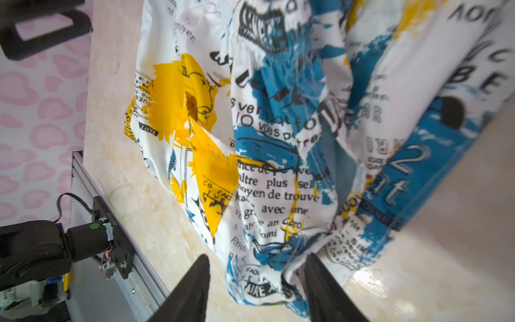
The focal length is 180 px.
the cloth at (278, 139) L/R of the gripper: Right
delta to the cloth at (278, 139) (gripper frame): Right: 1.6 cm; up: 4.7 cm; forward: 4.6 cm
